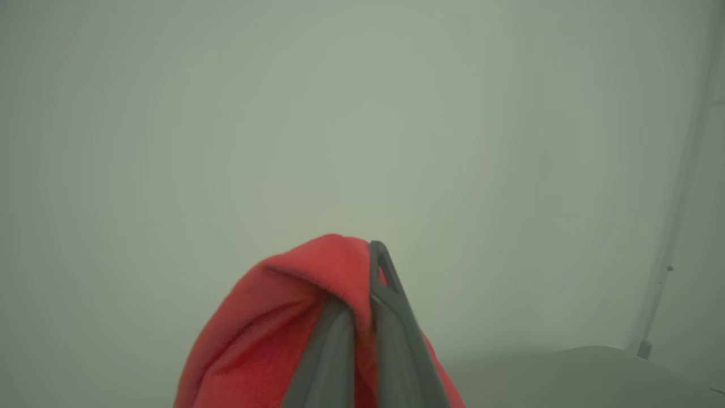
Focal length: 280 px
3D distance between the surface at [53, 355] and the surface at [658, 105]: 1.472 meters
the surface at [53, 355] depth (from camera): 0.448 meters
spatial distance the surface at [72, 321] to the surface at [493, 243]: 0.840 meters
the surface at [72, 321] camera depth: 0.450 meters
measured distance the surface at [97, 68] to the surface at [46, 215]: 0.237 meters
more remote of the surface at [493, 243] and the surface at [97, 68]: The surface at [493, 243]
